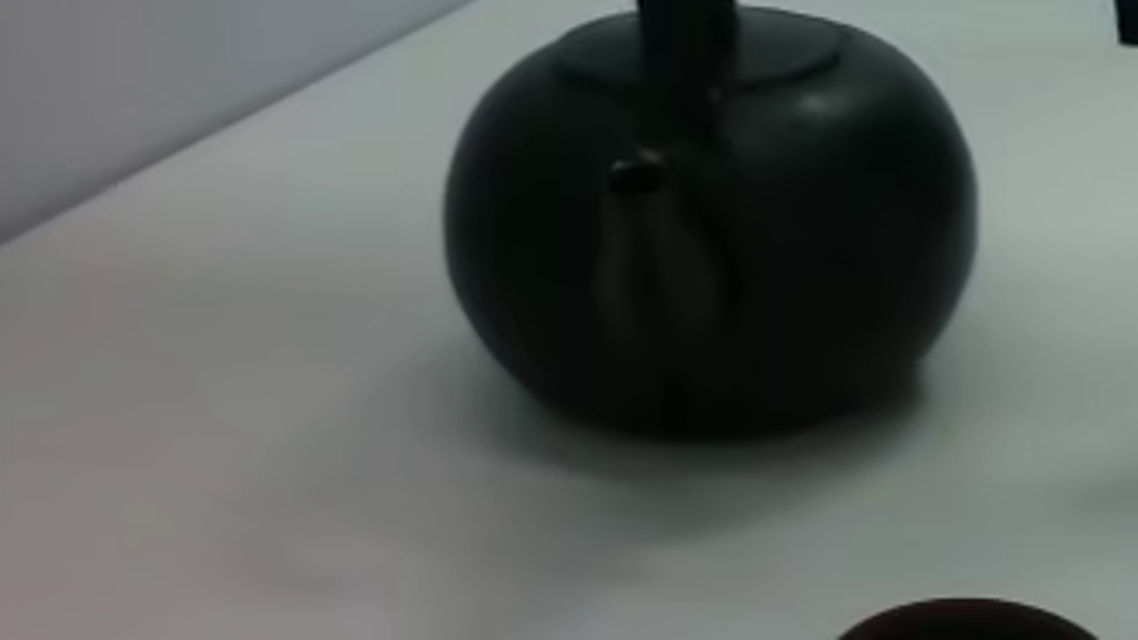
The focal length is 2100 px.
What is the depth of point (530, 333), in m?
0.491
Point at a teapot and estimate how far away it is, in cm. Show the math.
Pixel: (714, 202)
Endpoints: (526, 59), (972, 239)
Size in the image = sqrt((972 - 526)^2 + (239 - 59)^2) = 481 px
Real size: about 11.7 cm
Depth = focal length * real size / size in the image = 2100 * 11.7 / 481 = 51.1 cm
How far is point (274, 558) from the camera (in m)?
0.463
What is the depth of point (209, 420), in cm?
53.2
